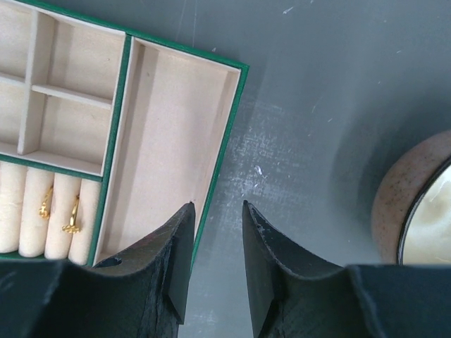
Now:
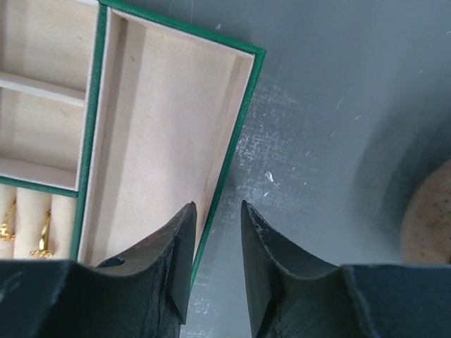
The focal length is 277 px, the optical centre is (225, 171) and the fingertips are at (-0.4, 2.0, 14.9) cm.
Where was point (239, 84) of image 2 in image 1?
[230, 93]
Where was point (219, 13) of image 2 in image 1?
[215, 39]
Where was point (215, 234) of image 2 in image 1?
[214, 221]
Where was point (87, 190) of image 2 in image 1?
[110, 177]
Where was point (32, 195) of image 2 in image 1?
[66, 179]
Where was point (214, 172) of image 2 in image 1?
[212, 166]
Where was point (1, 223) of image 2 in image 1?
[42, 202]
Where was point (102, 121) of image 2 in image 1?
[123, 121]
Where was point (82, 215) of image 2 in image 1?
[104, 199]
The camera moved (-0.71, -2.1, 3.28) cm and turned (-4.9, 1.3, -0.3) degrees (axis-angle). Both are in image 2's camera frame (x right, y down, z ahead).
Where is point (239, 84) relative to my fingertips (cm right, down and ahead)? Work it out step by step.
Same point in image 1: (230, 93)
Lens distortion: small
With the camera's turn undone = (230, 93) rotated by (4.9, -1.3, 0.3) degrees = (224, 67)
Parallax in y = 67 − 84 = -17 px
Pixels from centre = 67 − 171 = -104 px
Depth = (focal length × move down − pixels from centre × move ahead) ÷ parallax = (277 × (-2.1) − (-104) × 3.28) ÷ (-17) = (-581.7 − (-341.12)) ÷ (-17) = -240.58 ÷ (-17) = 14.2 cm
Right of the camera = (x − centre x) × depth ÷ focal length = (239 − 225) × 14.2 ÷ 277 = 0.7 cm
Down from the camera = (y − centre y) × depth ÷ focal length = (84 − 171) × 14.2 ÷ 277 = -4.5 cm
Offset = (right, down, depth) − fingertips = (0.7, -4.5, 14.2) − (-0.4, 2.0, 14.9) = (1.1, -6.5, -0.7) cm
Would closing now pinch that exact spot? no
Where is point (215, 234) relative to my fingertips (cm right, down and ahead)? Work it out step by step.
Same point in image 1: (214, 221)
Lens distortion: small
With the camera's turn undone = (214, 221) rotated by (4.9, -1.3, 0.3) degrees = (208, 197)
Parallax in y = 197 − 234 = -37 px
Pixels from centre = 197 − 171 = 26 px
Depth = (focal length × move down − pixels from centre × move ahead) ÷ parallax = (277 × (-2.1) − 26 × 3.28) ÷ (-37) = (-581.7 − 85.28) ÷ (-37) = -666.98 ÷ (-37) = 18.0 cm
Right of the camera = (x − centre x) × depth ÷ focal length = (215 − 225) × 18.0 ÷ 277 = -0.6 cm
Down from the camera = (y − centre y) × depth ÷ focal length = (234 − 171) × 18.0 ÷ 277 = 4.1 cm
Offset = (right, down, depth) − fingertips = (-0.6, 4.1, 18.0) − (-0.4, 2.0, 14.9) = (-0.2, 2.1, 3.1) cm
Would closing now pinch that exact spot? no
